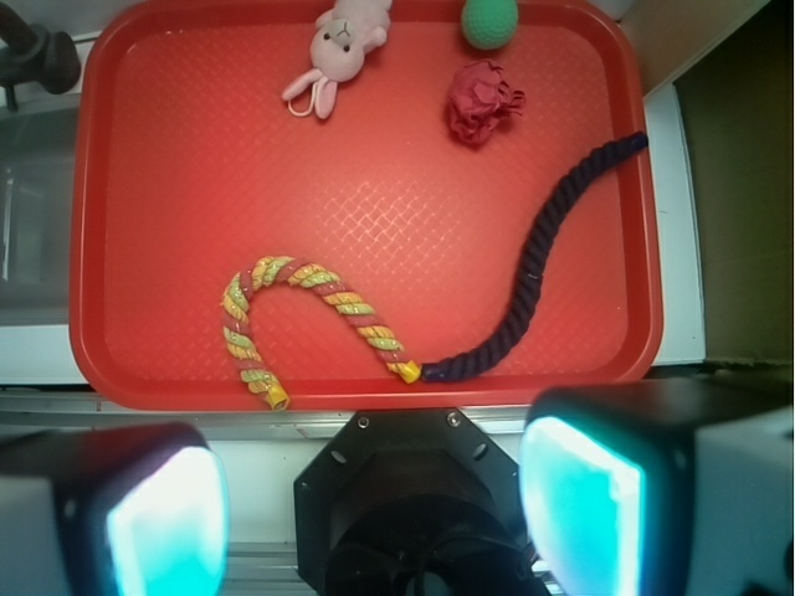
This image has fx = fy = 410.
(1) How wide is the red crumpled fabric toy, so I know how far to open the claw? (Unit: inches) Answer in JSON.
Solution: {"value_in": 1.7}
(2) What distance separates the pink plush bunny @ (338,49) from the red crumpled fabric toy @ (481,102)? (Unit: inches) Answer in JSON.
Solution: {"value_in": 3.9}
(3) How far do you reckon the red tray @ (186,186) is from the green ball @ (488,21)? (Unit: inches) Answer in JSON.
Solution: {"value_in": 9.3}
